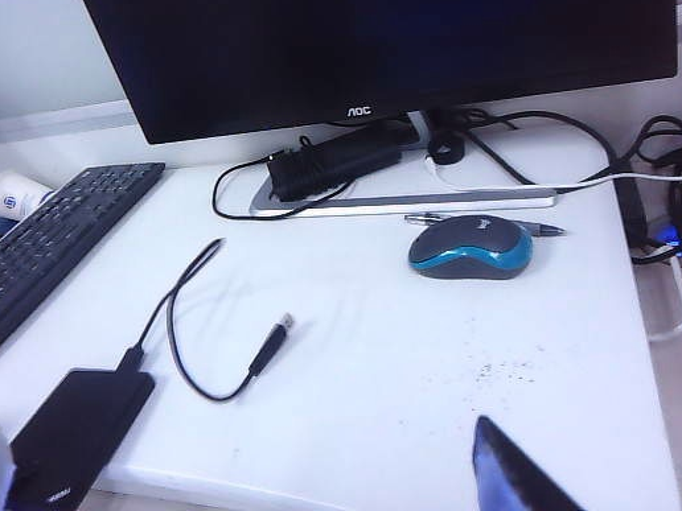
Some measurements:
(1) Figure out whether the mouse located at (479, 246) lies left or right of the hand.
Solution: right
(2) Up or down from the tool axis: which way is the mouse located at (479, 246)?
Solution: Down.
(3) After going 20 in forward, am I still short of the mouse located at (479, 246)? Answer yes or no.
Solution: No.
